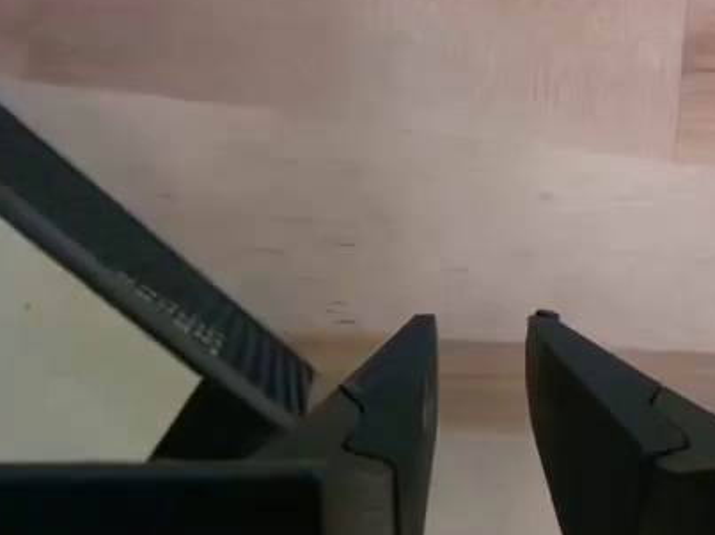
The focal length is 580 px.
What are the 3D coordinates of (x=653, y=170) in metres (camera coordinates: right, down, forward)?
(0.071, -0.023, 0.130)

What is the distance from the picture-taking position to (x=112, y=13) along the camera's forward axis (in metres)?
0.121

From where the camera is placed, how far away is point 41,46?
0.396 ft

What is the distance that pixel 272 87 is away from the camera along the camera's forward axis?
126 millimetres

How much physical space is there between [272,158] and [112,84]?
34 mm

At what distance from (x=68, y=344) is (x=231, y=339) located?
34 millimetres

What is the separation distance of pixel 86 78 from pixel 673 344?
14.3 cm

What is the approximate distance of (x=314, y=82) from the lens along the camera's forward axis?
12.7 cm

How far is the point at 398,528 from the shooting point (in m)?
0.062

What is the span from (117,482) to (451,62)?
0.114 meters

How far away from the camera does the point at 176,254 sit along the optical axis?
12.3 cm

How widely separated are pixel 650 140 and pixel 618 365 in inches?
2.99

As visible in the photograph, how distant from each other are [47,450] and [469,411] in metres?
0.086

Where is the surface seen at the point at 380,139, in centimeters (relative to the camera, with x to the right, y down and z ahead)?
(0.5, -2.9, 12.8)

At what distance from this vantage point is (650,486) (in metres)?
0.055

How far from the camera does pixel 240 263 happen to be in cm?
12.8

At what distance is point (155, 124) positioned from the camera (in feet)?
0.408

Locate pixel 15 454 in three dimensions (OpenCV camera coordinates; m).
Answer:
(-0.066, 0.036, 0.123)
